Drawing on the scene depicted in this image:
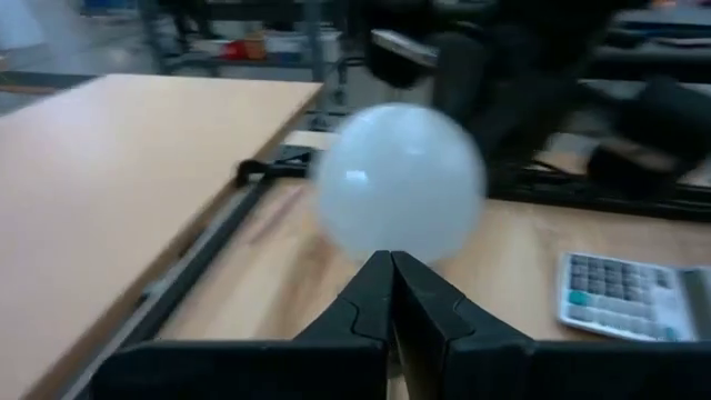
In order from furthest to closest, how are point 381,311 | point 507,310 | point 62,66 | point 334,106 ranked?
point 62,66
point 334,106
point 507,310
point 381,311

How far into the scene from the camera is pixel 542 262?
456 millimetres

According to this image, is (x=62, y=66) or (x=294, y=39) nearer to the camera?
(x=294, y=39)

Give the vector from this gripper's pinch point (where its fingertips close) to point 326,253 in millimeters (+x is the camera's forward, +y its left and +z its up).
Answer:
(373, 54, -49)

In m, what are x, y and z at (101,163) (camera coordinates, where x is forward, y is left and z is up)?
(0.688, 0.496, 0.076)

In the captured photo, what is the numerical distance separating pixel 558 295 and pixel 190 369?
45.9 cm

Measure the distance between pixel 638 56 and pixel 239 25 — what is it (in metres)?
2.765

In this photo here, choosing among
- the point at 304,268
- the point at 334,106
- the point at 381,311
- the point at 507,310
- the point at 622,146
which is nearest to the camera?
the point at 381,311

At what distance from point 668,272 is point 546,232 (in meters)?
0.138

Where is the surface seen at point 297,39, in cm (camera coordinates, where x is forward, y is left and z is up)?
(234.8, 40.3, 107.3)

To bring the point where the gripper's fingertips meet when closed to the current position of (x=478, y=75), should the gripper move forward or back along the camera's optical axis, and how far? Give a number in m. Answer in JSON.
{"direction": "forward", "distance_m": 0.063}

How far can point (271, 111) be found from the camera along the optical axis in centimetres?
86.6

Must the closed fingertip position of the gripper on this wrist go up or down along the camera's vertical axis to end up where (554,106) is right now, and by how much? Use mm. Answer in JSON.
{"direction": "up", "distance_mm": 63}

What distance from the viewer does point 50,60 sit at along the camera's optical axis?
12.395 feet

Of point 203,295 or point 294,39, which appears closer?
point 203,295

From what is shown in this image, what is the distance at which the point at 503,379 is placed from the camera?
1.65 inches

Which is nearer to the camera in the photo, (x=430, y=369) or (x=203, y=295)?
(x=430, y=369)

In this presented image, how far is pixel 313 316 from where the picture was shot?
40.4cm

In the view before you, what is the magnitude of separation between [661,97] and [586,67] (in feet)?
0.112

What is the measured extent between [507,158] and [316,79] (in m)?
2.393

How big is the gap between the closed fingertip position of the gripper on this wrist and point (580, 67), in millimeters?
138

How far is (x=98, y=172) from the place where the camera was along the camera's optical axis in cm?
66.1

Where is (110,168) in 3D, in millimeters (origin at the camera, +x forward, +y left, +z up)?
(675, 470, 66)

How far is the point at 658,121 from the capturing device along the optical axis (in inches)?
6.07

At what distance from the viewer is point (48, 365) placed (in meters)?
0.359

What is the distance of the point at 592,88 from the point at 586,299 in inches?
11.94

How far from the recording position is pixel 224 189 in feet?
1.991
